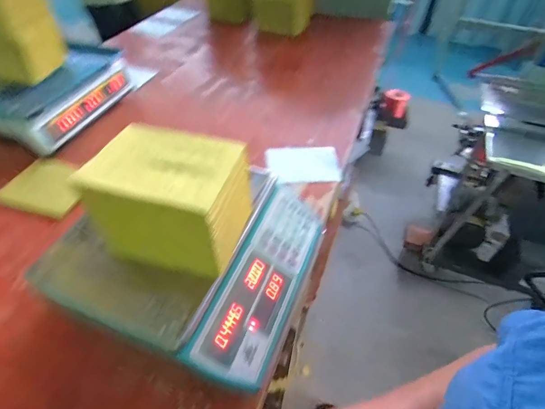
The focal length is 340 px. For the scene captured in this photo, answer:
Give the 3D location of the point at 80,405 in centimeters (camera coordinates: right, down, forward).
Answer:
(-23.3, 24.3, 40.8)

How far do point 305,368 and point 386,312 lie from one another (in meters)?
0.48

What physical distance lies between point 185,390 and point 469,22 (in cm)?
181.0

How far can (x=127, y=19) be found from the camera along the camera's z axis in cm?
193.2

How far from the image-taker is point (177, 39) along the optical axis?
1224 millimetres

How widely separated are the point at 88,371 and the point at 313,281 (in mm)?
786

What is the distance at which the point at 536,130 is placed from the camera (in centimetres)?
114.3

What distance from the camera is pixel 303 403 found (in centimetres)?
127.8

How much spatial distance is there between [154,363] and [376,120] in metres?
1.88

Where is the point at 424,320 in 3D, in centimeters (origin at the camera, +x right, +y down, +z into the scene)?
(67.1, 50.9, 148.3)

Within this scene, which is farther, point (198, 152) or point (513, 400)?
point (198, 152)

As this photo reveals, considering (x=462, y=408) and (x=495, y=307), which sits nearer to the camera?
(x=462, y=408)

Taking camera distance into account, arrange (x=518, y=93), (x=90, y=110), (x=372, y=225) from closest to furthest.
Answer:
1. (x=90, y=110)
2. (x=518, y=93)
3. (x=372, y=225)

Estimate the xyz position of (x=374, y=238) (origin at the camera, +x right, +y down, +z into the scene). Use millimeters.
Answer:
(505, 167, 1664)

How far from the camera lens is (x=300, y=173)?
2.494 feet

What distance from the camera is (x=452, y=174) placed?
1.74 meters

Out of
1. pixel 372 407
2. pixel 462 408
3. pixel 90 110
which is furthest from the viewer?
pixel 90 110

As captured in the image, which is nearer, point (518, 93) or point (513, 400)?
point (513, 400)

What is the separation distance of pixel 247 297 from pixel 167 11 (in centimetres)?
118.4

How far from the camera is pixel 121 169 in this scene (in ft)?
1.22

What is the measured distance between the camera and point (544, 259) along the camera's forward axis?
1.21m

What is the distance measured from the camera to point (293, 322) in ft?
3.30
